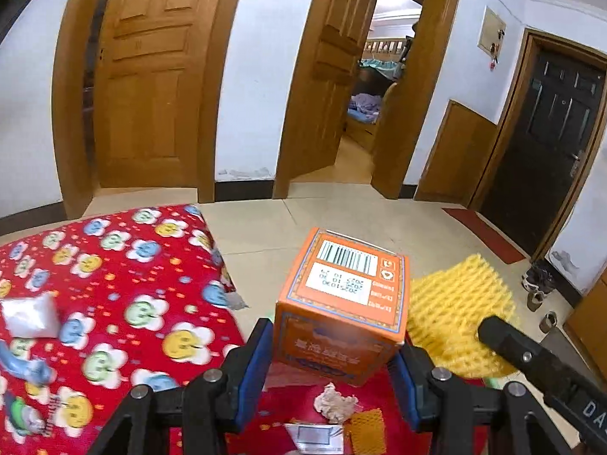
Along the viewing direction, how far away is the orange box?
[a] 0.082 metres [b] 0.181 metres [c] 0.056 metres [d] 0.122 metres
a
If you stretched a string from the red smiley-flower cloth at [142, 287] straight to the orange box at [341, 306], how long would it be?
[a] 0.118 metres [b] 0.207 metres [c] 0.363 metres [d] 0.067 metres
b
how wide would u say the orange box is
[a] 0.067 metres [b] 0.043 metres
b
